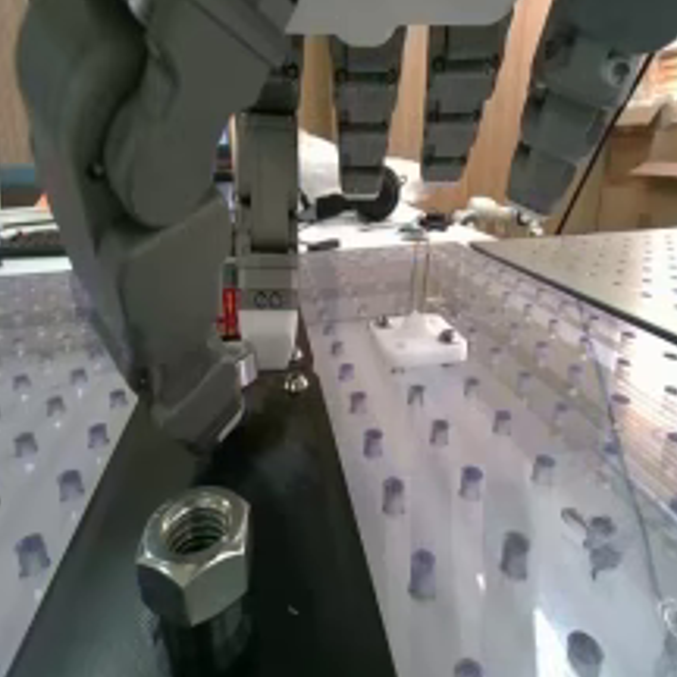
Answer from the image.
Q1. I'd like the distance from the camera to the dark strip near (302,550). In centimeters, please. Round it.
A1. Roughly 10 cm

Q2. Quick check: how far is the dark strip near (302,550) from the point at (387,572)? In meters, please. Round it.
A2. Roughly 0.02 m

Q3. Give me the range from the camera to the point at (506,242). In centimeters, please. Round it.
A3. Roughly 43 cm

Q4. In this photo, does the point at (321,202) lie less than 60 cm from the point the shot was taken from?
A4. No

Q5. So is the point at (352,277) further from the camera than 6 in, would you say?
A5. Yes

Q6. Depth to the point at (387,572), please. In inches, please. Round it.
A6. Roughly 4 in

